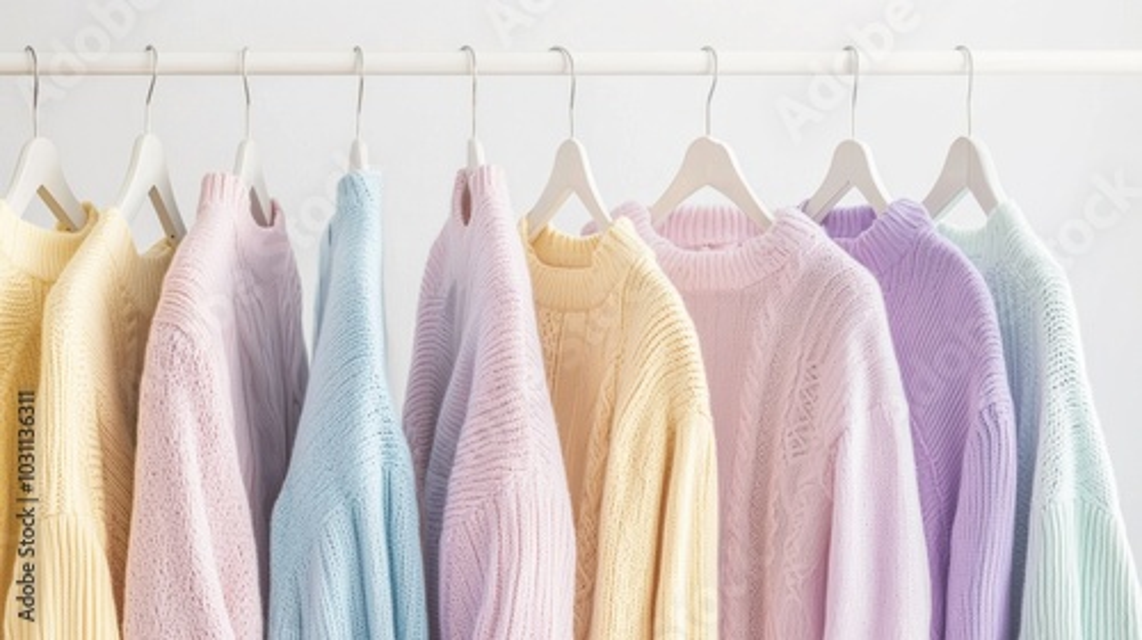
wondering how long the hanger hook located at (359, 85) is
I make the hanger hook located at (359, 85) about 0.10 meters.
I want to know how far the white hanger located at (151, 172) is from the hanger hook located at (359, 85).
The distance is about 0.25 meters.
